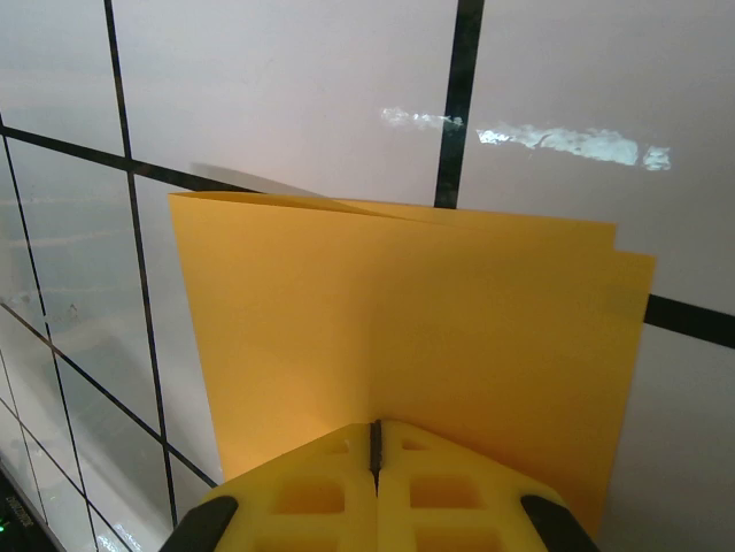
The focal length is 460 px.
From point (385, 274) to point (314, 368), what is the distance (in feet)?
0.10

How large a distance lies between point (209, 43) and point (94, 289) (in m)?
0.11

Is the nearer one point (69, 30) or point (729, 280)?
point (729, 280)

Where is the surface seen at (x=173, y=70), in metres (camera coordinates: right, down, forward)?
(-0.045, -0.048, 0.104)

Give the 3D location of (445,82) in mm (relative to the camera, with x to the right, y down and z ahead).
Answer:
(11, -29, 66)

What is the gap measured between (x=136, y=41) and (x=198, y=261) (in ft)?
0.18

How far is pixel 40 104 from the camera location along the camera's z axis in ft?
0.50

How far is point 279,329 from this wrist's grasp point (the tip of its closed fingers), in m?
0.03

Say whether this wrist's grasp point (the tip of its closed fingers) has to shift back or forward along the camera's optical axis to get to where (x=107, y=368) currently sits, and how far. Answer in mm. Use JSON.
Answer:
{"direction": "forward", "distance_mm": 88}

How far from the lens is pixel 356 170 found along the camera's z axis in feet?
0.26

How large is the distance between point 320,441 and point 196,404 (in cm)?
7.6

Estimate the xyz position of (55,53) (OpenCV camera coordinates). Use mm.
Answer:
(-95, -69, 136)

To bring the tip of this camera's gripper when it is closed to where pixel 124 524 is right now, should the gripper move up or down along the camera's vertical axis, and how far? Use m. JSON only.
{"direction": "down", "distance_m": 0.088}

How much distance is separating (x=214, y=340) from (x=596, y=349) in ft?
0.30

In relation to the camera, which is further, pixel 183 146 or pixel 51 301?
pixel 51 301

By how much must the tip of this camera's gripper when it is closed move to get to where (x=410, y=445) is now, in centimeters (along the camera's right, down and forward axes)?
(0.6, -0.5, -1.3)

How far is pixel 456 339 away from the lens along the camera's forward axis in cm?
7.7

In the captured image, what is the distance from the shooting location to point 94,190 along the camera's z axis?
145 millimetres

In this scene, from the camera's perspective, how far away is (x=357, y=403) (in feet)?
0.31

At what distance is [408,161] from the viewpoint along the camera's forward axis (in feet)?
0.24

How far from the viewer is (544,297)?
6.6 centimetres

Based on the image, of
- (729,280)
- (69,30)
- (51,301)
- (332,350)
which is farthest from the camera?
(51,301)

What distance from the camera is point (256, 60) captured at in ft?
0.29

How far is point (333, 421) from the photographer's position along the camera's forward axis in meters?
0.10

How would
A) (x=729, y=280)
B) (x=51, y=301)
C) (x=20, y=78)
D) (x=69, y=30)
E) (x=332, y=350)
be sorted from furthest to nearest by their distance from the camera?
(x=51, y=301), (x=20, y=78), (x=69, y=30), (x=332, y=350), (x=729, y=280)

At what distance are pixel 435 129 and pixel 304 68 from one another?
0.095 ft

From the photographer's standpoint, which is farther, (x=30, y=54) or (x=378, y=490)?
(x=30, y=54)
